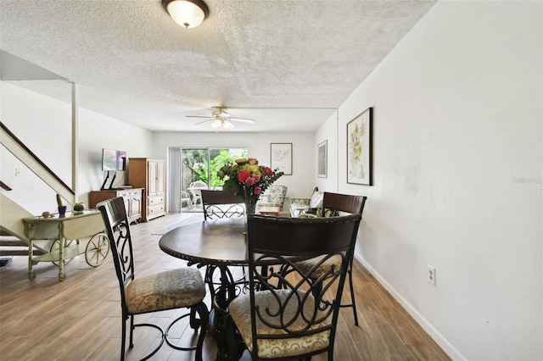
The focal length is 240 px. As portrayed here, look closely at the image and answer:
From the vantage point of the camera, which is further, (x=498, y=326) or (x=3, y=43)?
(x=3, y=43)

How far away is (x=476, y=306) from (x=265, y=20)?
7.66 ft

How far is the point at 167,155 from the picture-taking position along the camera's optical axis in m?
7.00

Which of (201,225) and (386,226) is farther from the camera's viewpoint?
(386,226)

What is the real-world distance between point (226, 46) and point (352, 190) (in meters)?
2.44

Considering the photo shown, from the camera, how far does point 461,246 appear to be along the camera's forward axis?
1453mm

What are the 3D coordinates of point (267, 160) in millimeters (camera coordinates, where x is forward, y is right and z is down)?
(6996, -109, -570)

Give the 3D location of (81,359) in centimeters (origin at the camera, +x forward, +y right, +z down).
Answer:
(151, -117, 111)

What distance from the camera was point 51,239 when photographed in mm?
2750

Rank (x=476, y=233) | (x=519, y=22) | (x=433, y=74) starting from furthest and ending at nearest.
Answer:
(x=433, y=74) → (x=476, y=233) → (x=519, y=22)

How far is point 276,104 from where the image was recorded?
4.25 meters

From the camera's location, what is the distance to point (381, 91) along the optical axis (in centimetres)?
255

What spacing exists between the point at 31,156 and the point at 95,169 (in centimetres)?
234

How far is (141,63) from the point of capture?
266cm

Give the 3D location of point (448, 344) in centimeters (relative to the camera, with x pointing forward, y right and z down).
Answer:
(154, 111, 103)

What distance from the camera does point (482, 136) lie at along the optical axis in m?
1.31

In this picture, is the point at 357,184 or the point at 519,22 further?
the point at 357,184

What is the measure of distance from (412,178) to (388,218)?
22.3 inches

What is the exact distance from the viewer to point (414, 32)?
77.1 inches

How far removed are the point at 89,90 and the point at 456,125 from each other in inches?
173

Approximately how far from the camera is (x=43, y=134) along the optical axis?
3791 millimetres

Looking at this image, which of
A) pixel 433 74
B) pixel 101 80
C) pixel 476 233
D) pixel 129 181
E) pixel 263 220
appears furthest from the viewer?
pixel 129 181

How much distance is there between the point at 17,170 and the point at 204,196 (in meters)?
2.96
